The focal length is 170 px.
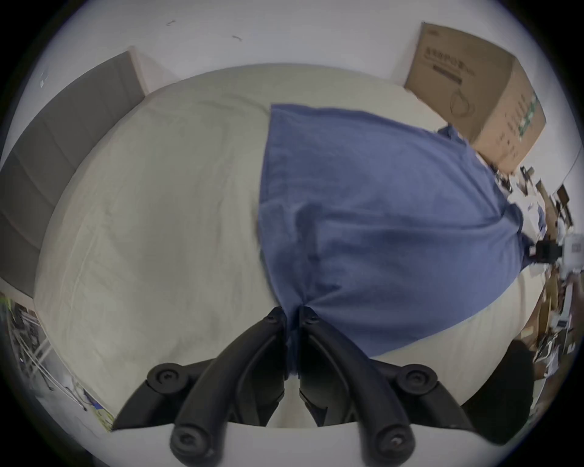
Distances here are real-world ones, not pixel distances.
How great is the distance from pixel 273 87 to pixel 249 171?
32.7cm

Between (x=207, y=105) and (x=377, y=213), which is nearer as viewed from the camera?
(x=377, y=213)

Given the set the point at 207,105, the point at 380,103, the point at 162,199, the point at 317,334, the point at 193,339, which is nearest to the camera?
the point at 317,334

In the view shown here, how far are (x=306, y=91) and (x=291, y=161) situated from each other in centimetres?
27.9

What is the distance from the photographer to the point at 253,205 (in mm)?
164

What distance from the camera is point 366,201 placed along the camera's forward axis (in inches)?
6.88

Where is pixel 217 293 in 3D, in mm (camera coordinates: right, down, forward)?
(-61, 48, 127)

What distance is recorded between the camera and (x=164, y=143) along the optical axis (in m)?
0.219

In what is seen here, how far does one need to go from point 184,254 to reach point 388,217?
209mm

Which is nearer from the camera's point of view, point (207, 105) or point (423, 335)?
point (423, 335)

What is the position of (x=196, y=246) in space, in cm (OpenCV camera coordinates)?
(-8.8, 1.1, 14.4)

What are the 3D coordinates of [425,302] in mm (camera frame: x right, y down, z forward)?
(141, 72, 139)

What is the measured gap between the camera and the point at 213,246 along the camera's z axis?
0.474 ft

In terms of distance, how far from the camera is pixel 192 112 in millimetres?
272

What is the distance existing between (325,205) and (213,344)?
0.529 feet

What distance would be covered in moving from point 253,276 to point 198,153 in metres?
0.188

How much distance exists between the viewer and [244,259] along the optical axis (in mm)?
141

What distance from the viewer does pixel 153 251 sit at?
0.452ft

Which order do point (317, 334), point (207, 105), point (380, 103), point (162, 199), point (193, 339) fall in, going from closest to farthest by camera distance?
point (317, 334), point (193, 339), point (162, 199), point (207, 105), point (380, 103)

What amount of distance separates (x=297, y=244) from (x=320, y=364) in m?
0.102

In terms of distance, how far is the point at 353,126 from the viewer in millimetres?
245

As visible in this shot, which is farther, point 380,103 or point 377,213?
point 380,103

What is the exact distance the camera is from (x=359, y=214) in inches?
6.59
